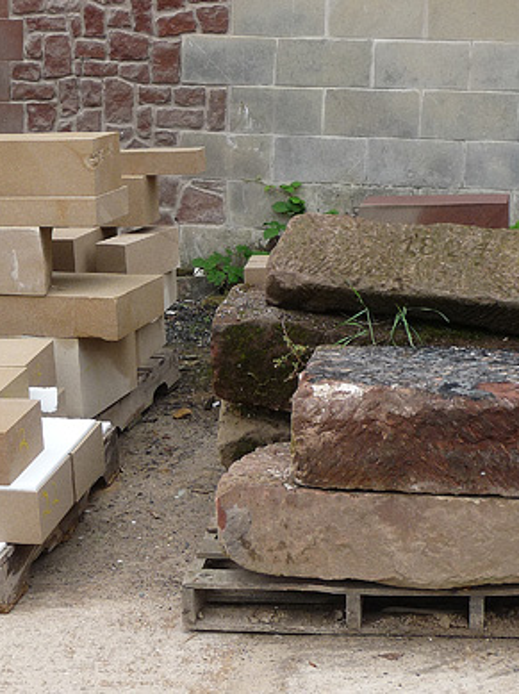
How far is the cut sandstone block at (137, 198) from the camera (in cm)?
641.0
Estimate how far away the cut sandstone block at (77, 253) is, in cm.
585.2
